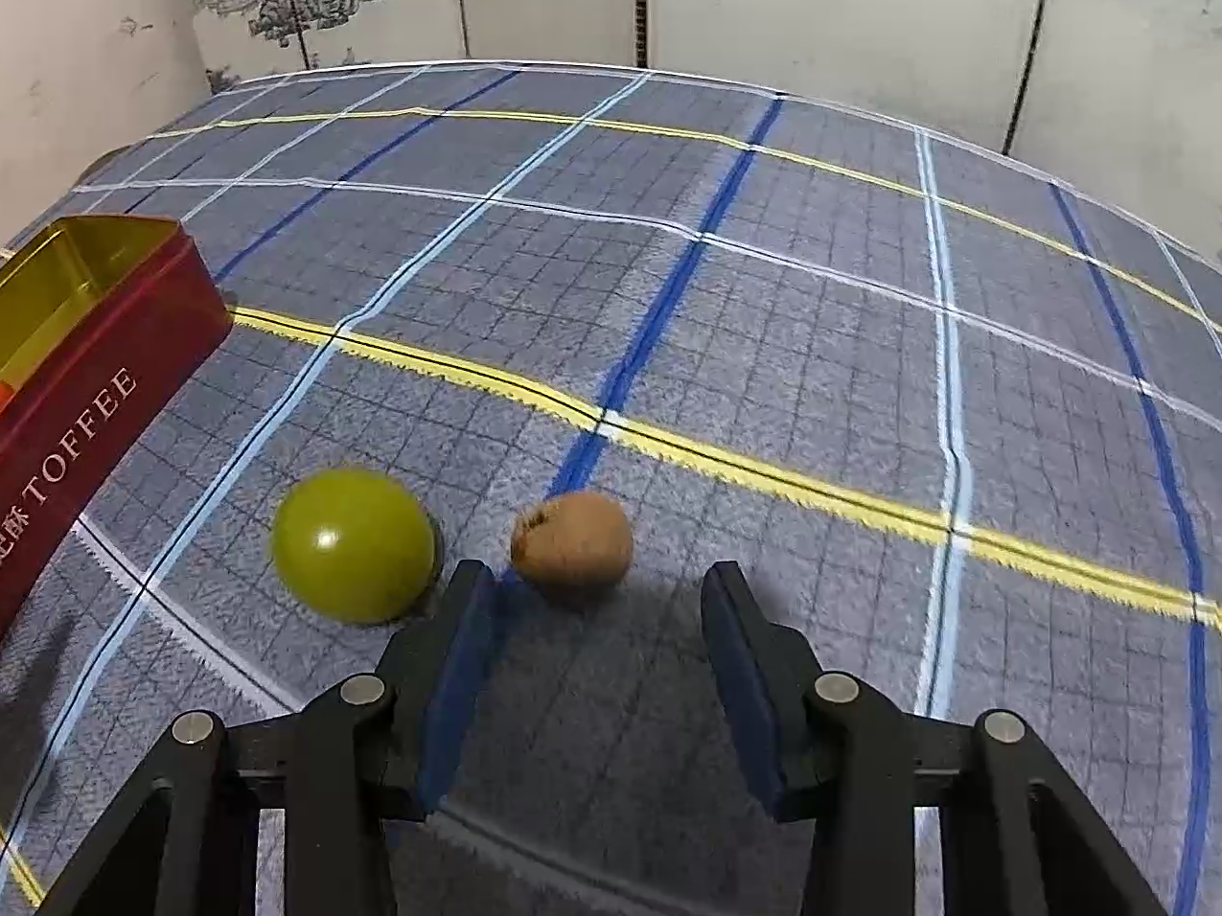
> In the horizontal range covered by the brown kiwi and the green ball-like fruit near (355, 544), is the brown kiwi at the left or right end?
right
> Numbering the items starting from the image's left edge, which gets number 1, the green ball-like fruit near (355, 544) or the brown kiwi?
the green ball-like fruit
